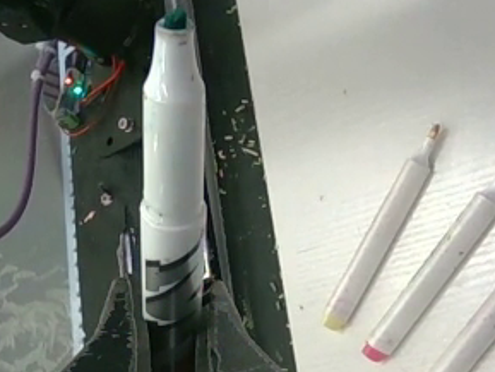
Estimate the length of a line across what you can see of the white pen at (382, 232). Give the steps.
Actual size ≈ 11.2 cm
Opposite edges: (330, 329), (439, 128)
Size in the image = sqrt((439 - 330)^2 + (329 - 128)^2) = 229 px
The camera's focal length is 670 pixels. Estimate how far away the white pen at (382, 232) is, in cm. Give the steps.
Depth = focal length * actual size / size in the image = 670 * 11.2 / 229 = 32.8 cm
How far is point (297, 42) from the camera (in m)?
0.390
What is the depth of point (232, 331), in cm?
10.9
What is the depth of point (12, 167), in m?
0.561
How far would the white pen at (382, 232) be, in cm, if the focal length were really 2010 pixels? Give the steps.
Depth = focal length * actual size / size in the image = 2010 * 11.2 / 229 = 98.3 cm
